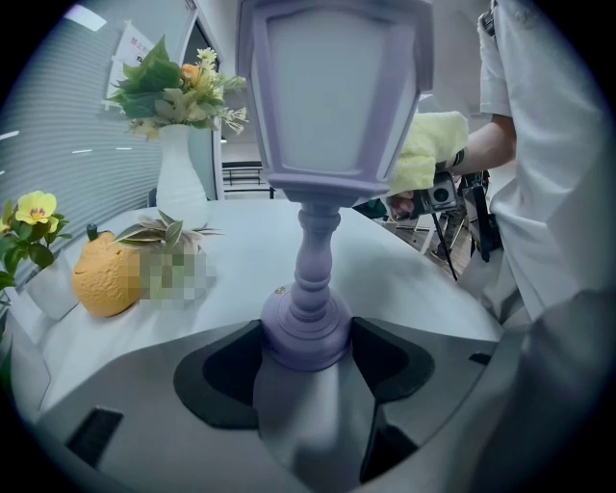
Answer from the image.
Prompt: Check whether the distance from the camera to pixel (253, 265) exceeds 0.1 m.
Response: Yes

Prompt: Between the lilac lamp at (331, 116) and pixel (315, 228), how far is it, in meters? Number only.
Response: 0.040

